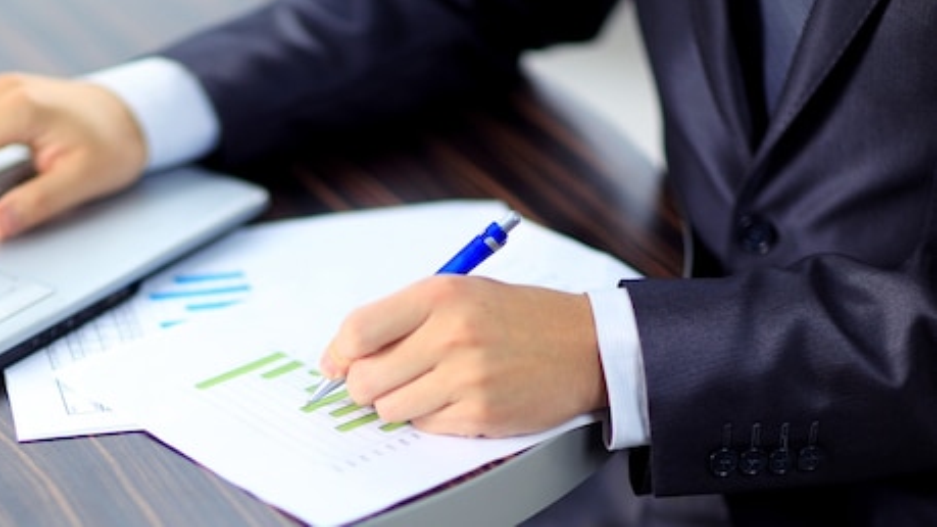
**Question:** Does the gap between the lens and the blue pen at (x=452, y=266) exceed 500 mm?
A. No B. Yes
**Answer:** B.

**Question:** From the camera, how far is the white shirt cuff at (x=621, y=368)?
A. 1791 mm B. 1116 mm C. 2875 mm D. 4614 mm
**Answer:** B.

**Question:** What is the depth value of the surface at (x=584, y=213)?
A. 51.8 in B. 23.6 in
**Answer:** A.

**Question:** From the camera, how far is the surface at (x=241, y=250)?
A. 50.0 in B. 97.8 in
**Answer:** A.

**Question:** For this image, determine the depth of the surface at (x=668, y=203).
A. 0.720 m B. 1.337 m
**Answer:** B.

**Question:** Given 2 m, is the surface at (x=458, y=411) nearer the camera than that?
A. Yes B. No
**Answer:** A.

